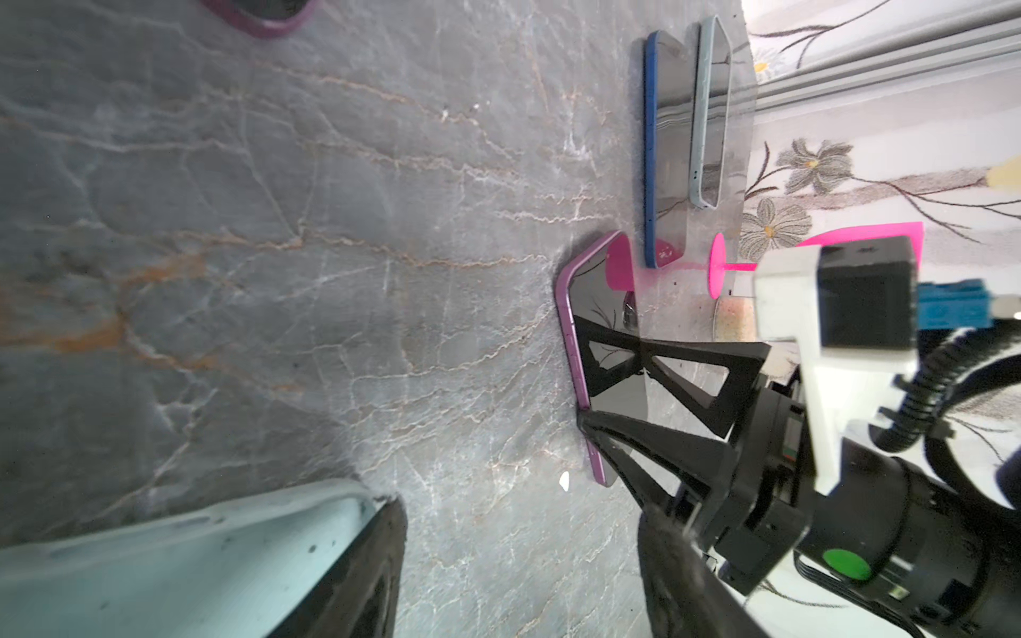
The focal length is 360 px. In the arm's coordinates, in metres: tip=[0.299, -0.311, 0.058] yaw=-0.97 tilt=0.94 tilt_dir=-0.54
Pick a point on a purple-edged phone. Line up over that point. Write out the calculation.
Purple-edged phone: at (597, 307)
Where the gripper would land: (411, 460)
Error right in the image: about 0.118 m
Error up in the image: about 0.041 m
Image right, in the arm's axes = (cos(yaw), sin(yaw)) = (cos(-0.97), sin(-0.97)) = (0.565, -0.825)
Image up, in the arm's axes = (-sin(yaw), cos(yaw)) = (0.825, 0.565)
Move = error right * image right + error up * image up = 0.118 * (0.565, -0.825) + 0.041 * (0.825, 0.565) = (0.100, -0.074) m
Goal = tip + move = (0.299, -0.311) + (0.100, -0.074) = (0.399, -0.385) m
Length of the move = sqrt(0.100^2 + (-0.074)^2) = 0.124 m
Lined up before the move (within 0.02 m)? 0.124 >= 0.02, so no
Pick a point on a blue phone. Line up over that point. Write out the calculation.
Blue phone: at (668, 56)
Where the gripper would land: (411, 460)
Error right in the image: about 0.196 m
Error up in the image: about 0.194 m
Image right, in the arm's axes = (cos(yaw), sin(yaw)) = (cos(-0.97), sin(-0.97)) = (0.565, -0.825)
Image up, in the arm's axes = (-sin(yaw), cos(yaw)) = (0.825, 0.565)
Move = error right * image right + error up * image up = 0.196 * (0.565, -0.825) + 0.194 * (0.825, 0.565) = (0.271, -0.052) m
Goal = tip + move = (0.299, -0.311) + (0.271, -0.052) = (0.570, -0.363) m
Length of the move = sqrt(0.271^2 + (-0.052)^2) = 0.276 m
Lined up before the move (within 0.02 m)? 0.276 >= 0.02, so no
